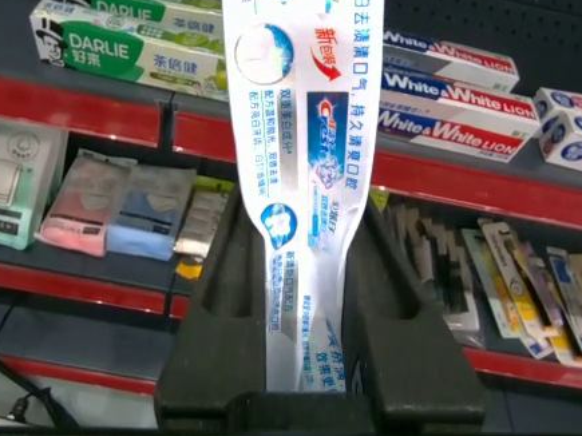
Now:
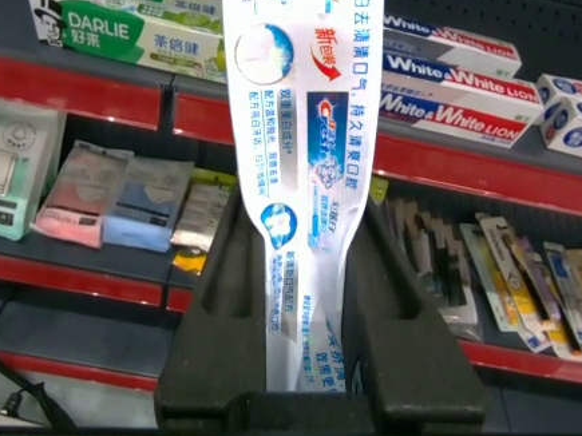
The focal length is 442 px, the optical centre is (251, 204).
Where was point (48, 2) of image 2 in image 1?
[50, 23]
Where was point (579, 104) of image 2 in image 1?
[577, 119]
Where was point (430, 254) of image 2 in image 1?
[431, 261]
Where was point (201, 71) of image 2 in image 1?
[200, 89]
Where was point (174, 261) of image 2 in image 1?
[177, 269]
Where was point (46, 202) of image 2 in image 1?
[50, 212]
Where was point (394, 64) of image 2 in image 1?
[391, 82]
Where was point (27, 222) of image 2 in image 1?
[32, 232]
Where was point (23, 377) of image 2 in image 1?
[30, 382]
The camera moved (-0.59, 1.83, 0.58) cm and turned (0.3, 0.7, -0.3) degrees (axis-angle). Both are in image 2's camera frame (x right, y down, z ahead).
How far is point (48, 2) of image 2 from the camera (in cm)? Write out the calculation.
Match in image 1: (50, 23)
Lens distortion: small
Corrected for the turn = (50, 23) rotated by (-0.3, -0.7, 0.3) degrees = (45, 24)
Parallax in y = 24 − 2 = 22 px
Pixels from centre = 24 − 204 = -180 px
Depth = (focal length × move down − pixels from centre × move ahead) ÷ parallax = (442 × 1.83 − (-180) × 0.58) ÷ 22 = (808.86 − (-104.4)) ÷ 22 = 913.26 ÷ 22 = 41.5 cm
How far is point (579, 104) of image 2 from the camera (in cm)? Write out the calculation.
Match in image 1: (577, 119)
Lens distortion: too large to triangulate
Depth by eye ≈ 44.5 cm
